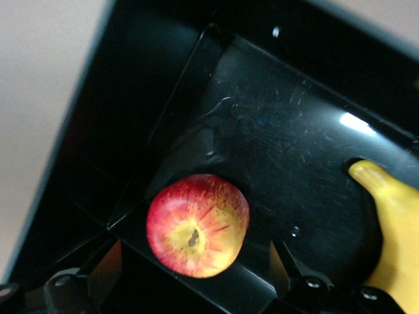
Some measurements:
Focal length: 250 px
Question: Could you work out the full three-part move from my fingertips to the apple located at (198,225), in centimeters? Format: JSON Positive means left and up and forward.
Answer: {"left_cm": -0.2, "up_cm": 2.2, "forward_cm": -0.5}

